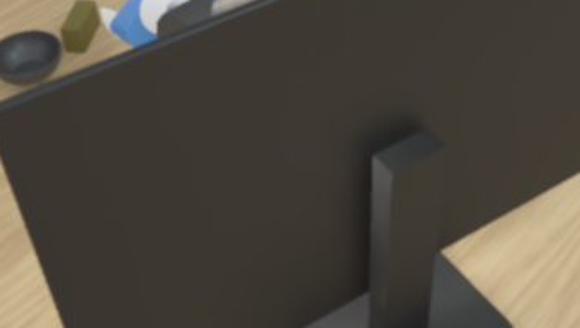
Input: How far from the camera would you say the block at pixel [80, 26] is?
A: 1.255 m
B: 0.666 m
Output: A
Input: Depth-wise, the bowl at pixel [24, 58] or pixel [56, 225]: which comes first?
A: pixel [56, 225]
B: the bowl at pixel [24, 58]
Output: A
Input: Which one's nearer, pixel [68, 255] or pixel [465, 209]?
A: pixel [68, 255]
B: pixel [465, 209]
Output: A
Input: Need depth of pixel [142, 259] from the camera.
A: 0.996 m
B: 0.640 m
Output: B
Input: Of pixel [495, 223] and pixel [242, 259], which sits deeper in the scene?
A: pixel [495, 223]
B: pixel [242, 259]
Output: A
Input: Give me the range from the camera to pixel [123, 306].
A: 0.661 m
B: 0.970 m
Output: A
